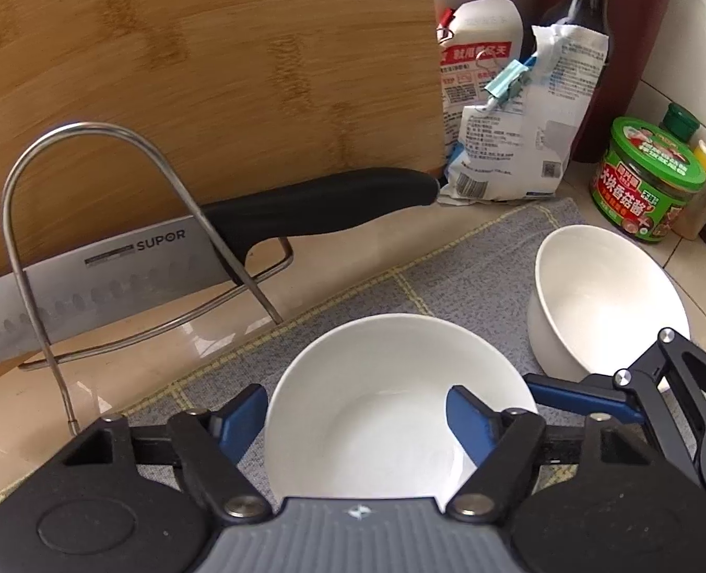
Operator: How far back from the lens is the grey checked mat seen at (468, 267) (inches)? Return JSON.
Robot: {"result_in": 9.9}
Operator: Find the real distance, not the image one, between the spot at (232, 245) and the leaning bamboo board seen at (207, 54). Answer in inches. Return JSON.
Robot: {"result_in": 3.4}
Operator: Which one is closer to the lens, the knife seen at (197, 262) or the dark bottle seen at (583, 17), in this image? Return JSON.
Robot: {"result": "knife"}
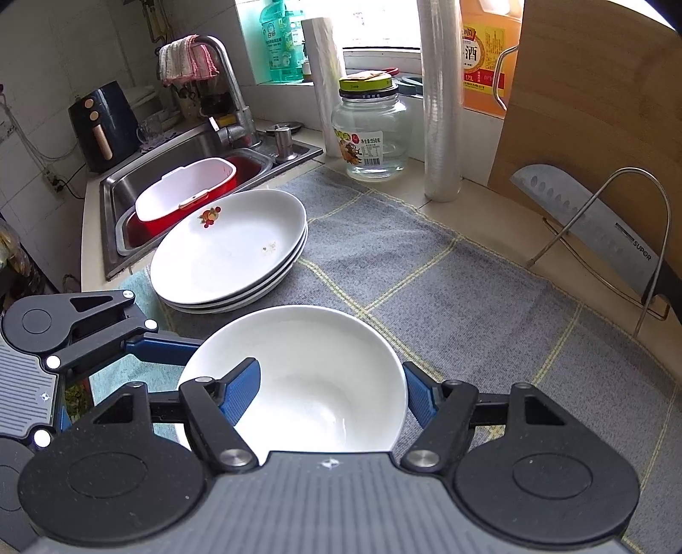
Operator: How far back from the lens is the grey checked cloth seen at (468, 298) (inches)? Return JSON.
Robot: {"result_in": 10.6}
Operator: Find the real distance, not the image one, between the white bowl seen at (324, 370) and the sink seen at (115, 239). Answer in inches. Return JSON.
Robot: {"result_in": 21.3}
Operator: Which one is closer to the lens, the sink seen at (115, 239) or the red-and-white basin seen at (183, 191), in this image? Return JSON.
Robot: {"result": "sink"}
